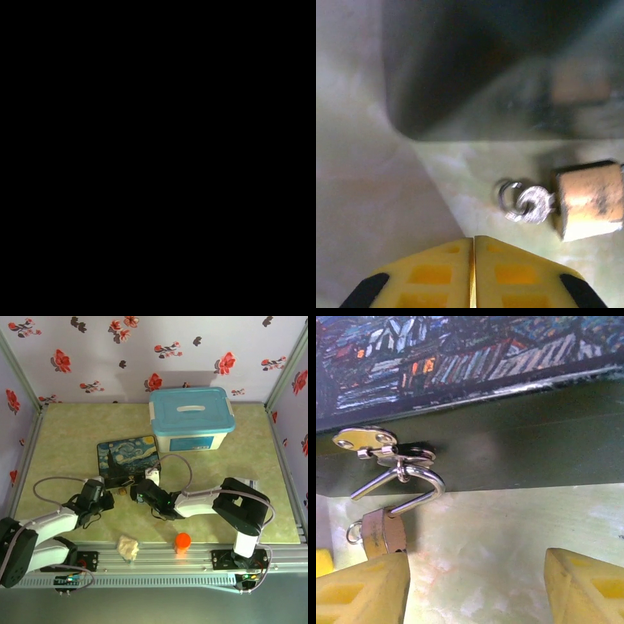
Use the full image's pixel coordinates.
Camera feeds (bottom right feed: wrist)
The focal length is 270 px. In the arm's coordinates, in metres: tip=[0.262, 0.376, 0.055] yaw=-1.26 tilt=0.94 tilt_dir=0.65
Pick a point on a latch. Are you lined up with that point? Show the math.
Latch: at (365, 438)
Spot straight below the gripper: (513, 568)
Error right in the image ≈ -0.020 m
Error up in the image ≈ 0.035 m
Image right, in the arm's axes = (cos(yaw), sin(yaw)) = (cos(-1.26), sin(-1.26)) = (0.306, -0.952)
Image up, in the arm's axes = (-sin(yaw), cos(yaw)) = (0.952, 0.306)
Move = error right × image right + error up × image up = -0.020 × (0.306, -0.952) + 0.035 × (0.952, 0.306) = (0.027, 0.030) m
Target = tip + move = (0.262, 0.376) + (0.027, 0.030) = (0.289, 0.406) m
Distance to move = √(0.027² + 0.030²) = 0.040 m
Lined up (within 0.02 m)? 0.040 ≥ 0.02, so no
